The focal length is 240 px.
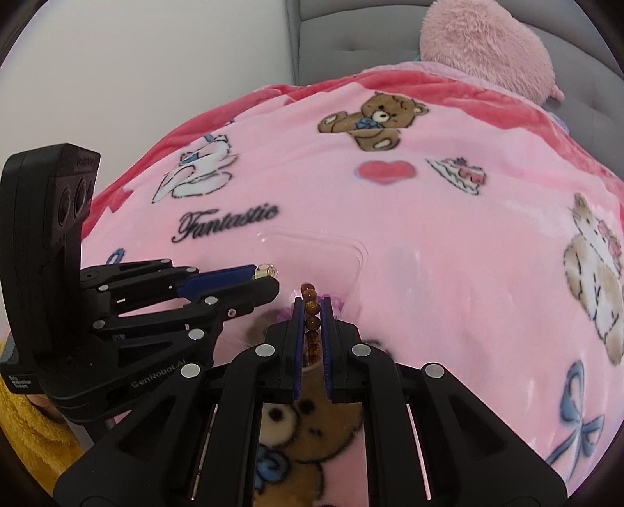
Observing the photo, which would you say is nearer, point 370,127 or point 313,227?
point 313,227

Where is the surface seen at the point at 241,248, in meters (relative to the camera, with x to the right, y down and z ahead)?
(-0.080, 0.002, 0.275)

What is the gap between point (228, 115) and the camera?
607 mm

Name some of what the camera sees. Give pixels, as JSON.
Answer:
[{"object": "amber bead bracelet", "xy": [311, 308]}]

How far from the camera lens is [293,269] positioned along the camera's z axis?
0.801ft

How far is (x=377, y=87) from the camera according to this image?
44.5cm

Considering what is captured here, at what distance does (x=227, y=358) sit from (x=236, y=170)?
0.300 m

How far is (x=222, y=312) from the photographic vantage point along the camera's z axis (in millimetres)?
113

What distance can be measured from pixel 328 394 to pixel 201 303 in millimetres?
75

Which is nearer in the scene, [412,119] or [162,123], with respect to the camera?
[412,119]

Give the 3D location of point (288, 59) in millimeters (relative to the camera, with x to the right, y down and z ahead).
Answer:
(-103, -872, 869)

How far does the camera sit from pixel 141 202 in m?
0.406

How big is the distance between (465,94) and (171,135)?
2.526 feet

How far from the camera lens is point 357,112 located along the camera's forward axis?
0.445 metres

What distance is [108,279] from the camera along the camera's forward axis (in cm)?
11.1

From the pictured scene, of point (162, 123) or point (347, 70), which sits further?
point (347, 70)

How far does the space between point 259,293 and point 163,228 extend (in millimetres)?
281

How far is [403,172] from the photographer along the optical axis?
30.1cm
